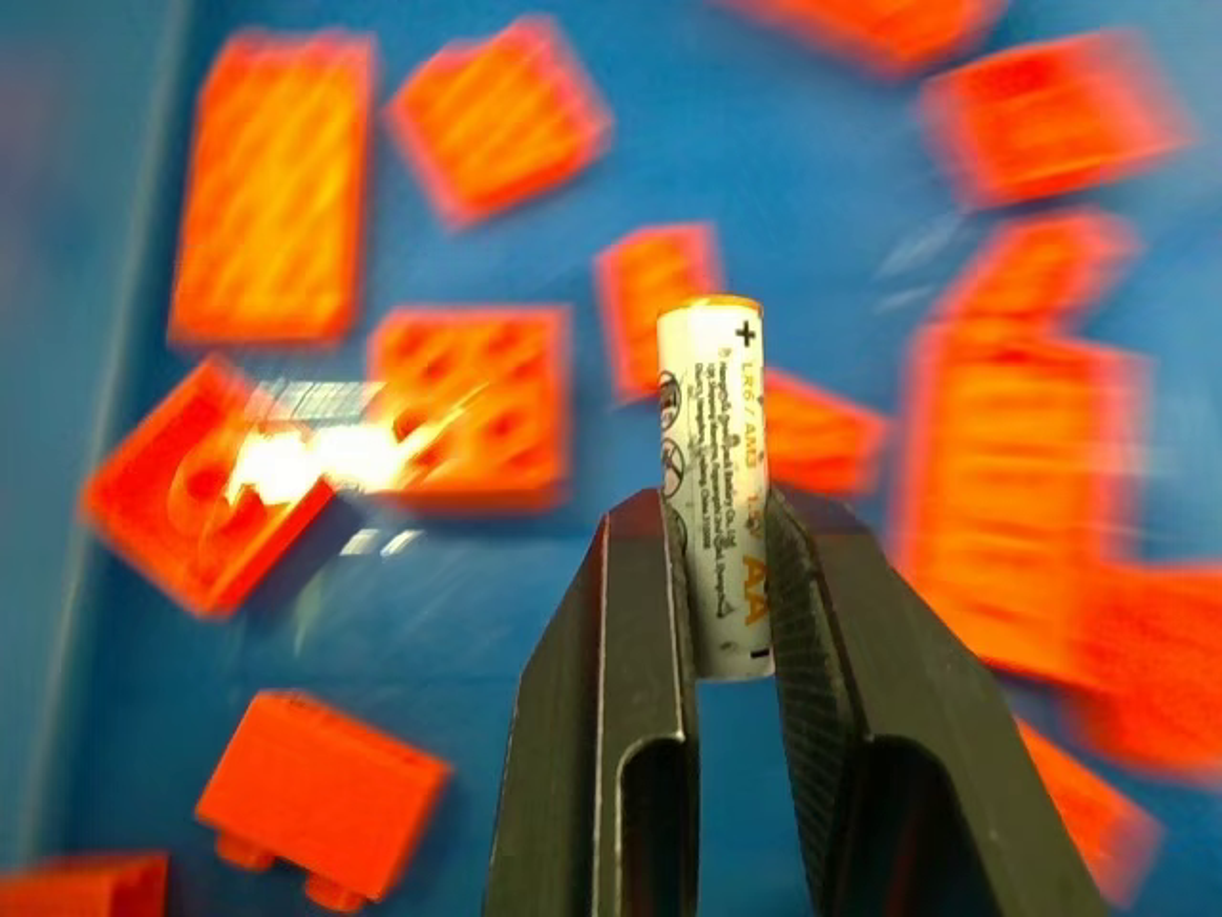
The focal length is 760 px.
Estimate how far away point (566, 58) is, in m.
0.175
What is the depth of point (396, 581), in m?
0.136
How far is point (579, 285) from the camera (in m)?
0.157
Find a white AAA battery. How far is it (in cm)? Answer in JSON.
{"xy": [715, 478], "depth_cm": 9.3}
